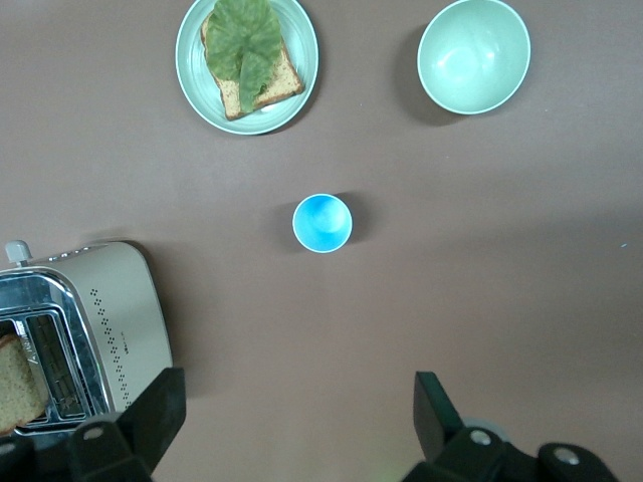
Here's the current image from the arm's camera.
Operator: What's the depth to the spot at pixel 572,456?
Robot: 93 millimetres
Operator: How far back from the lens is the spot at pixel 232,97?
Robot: 537 millimetres
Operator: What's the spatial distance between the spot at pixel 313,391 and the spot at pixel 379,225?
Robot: 296 millimetres
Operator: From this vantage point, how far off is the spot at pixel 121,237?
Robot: 618 millimetres
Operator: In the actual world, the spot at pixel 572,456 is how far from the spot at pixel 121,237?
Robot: 653 millimetres
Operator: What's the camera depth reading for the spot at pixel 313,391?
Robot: 644 millimetres
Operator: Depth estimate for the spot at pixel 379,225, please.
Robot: 580 millimetres
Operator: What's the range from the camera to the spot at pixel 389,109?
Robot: 546 millimetres
